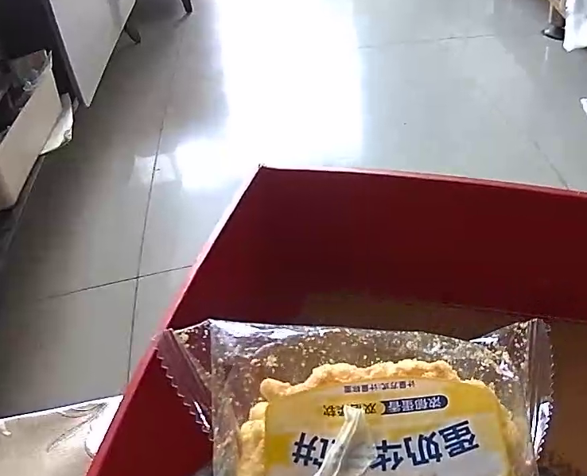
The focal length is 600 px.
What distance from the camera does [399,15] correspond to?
129.5 centimetres

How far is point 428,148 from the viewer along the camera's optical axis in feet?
2.800

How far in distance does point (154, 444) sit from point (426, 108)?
0.855 meters

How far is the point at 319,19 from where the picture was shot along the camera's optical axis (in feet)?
4.337

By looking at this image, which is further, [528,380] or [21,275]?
[21,275]

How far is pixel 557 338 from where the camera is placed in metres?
0.244

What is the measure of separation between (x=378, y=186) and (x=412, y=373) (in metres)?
0.128

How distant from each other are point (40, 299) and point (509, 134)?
0.712 m

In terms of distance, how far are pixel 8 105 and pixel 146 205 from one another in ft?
0.829

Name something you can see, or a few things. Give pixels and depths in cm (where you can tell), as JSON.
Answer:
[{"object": "open red box", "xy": [533, 255], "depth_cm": 23.9}, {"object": "clear-wrapped yellow crumbly cake", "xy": [374, 462]}]

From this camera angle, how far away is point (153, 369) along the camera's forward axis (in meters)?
0.190

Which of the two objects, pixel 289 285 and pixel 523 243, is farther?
pixel 289 285

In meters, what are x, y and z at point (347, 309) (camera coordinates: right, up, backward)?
(0.026, -0.034, -0.278)

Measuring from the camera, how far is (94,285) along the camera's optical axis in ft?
2.401

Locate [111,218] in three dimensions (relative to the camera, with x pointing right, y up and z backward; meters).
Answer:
(-0.264, 0.034, -0.834)

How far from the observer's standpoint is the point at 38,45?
0.809 m

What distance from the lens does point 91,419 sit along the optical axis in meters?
0.256
